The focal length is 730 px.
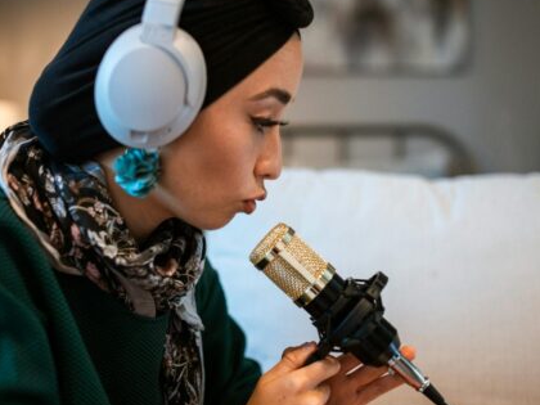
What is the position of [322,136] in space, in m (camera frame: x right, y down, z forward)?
(0.22, -0.28, 3.17)

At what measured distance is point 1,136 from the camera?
77 centimetres

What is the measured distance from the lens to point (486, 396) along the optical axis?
3.53 ft

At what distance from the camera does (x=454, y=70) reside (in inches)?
126

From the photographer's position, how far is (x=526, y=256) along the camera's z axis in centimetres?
116

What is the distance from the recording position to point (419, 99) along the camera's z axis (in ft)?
10.5

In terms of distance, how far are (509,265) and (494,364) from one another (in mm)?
160

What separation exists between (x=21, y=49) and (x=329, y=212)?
225 centimetres

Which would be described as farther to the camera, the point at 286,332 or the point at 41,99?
the point at 286,332

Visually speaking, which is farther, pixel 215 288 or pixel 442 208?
pixel 442 208

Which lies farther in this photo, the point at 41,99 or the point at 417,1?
the point at 417,1

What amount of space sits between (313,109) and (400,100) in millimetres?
377

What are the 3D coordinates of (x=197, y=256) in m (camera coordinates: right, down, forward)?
(-0.08, 0.06, 0.80)

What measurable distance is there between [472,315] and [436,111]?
2200mm

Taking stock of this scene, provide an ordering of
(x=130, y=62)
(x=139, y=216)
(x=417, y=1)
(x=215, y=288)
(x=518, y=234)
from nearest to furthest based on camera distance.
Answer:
(x=130, y=62), (x=139, y=216), (x=215, y=288), (x=518, y=234), (x=417, y=1)

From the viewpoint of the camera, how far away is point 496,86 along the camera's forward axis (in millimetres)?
3233

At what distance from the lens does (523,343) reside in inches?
43.3

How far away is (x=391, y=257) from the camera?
1162mm

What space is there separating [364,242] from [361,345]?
1.56ft

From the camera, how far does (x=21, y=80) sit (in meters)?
3.06

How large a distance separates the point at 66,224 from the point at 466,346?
2.14 ft

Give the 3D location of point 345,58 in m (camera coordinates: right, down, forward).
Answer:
(0.32, -0.62, 3.16)

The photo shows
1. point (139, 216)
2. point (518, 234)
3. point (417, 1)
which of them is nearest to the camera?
point (139, 216)
